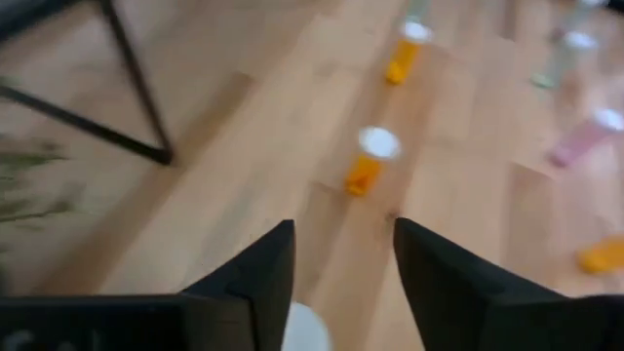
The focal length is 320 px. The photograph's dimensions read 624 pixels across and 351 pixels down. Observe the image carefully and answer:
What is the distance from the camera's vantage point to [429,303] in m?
0.080

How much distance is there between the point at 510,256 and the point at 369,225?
0.124 meters

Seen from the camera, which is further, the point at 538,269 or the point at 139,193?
the point at 538,269

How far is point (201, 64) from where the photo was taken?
1.059ft

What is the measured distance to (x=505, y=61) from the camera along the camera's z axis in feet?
1.361

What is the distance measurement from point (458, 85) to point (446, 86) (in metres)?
0.018

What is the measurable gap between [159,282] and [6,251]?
0.101 m

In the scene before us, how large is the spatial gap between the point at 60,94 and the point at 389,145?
0.288 metres

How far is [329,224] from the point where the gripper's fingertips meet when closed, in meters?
0.144

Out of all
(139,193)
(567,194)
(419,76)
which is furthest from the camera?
(419,76)

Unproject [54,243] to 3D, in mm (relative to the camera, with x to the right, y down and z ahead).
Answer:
(-177, 44, 212)

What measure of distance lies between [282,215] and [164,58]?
0.693ft

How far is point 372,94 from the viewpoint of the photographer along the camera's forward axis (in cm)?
34.0

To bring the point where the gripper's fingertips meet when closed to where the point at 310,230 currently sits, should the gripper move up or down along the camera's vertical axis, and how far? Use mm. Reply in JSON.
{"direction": "down", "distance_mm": 22}

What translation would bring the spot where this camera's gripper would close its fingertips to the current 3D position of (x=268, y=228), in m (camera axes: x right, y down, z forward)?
(-0.046, 0.019, 0.133)

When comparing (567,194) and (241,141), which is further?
(567,194)

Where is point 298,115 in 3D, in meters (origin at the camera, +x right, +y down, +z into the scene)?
(-0.016, -0.061, 0.308)

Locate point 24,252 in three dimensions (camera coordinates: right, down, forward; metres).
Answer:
(-0.192, 0.048, 0.206)

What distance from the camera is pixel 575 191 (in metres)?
0.314

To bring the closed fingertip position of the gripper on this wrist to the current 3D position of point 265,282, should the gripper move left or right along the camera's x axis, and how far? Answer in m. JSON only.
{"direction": "left", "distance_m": 0.021}

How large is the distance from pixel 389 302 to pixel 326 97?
0.669 ft

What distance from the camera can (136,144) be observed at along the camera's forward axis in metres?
0.262

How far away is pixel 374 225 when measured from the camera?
258mm

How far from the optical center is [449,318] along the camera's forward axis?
0.070 metres

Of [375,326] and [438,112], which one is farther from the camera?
[438,112]

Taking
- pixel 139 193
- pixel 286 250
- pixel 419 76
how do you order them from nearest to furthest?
pixel 286 250
pixel 139 193
pixel 419 76

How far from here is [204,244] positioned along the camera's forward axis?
22.9 cm
